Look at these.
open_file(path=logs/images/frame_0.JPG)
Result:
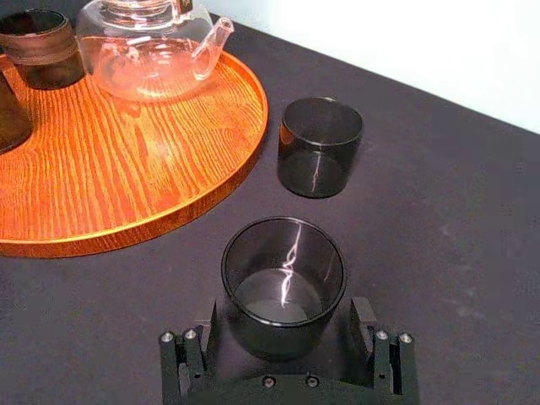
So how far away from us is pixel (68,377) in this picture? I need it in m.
0.18
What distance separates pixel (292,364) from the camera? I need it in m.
0.20
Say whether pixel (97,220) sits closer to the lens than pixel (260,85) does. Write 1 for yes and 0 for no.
1
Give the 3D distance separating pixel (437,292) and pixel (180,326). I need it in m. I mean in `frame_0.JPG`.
0.17
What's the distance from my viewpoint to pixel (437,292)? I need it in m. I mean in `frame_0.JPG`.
0.23
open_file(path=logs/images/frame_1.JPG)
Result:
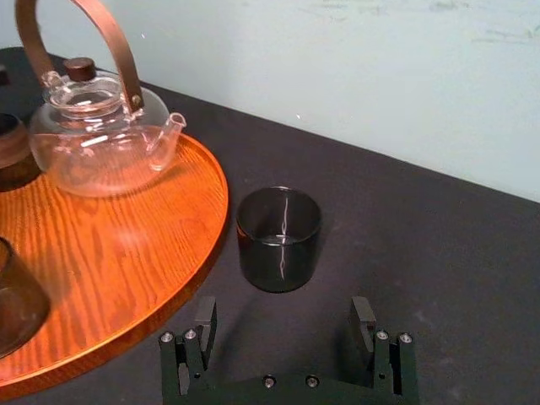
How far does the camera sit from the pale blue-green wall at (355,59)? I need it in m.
0.38
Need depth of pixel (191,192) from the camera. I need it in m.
0.36
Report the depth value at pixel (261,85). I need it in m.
0.47
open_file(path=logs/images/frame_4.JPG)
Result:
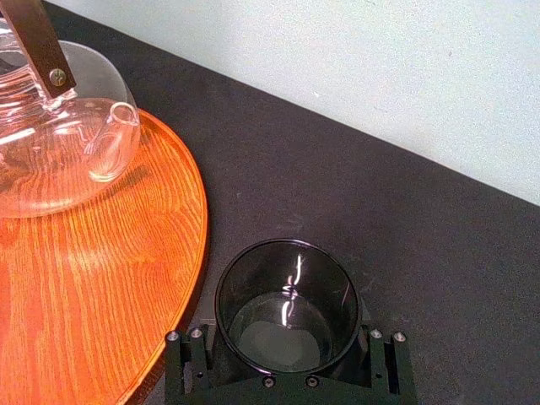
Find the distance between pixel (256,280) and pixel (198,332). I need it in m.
0.05
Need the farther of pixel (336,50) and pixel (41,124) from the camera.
pixel (336,50)
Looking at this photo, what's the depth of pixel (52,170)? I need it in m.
0.21
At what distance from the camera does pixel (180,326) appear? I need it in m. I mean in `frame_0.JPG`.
0.21
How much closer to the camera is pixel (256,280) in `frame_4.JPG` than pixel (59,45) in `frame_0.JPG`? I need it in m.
0.15
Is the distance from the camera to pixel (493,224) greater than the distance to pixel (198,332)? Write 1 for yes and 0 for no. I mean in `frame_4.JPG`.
1
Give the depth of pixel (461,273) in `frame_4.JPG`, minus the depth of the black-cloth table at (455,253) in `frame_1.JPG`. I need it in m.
-0.07
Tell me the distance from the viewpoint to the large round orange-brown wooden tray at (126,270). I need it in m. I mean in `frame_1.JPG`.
0.28
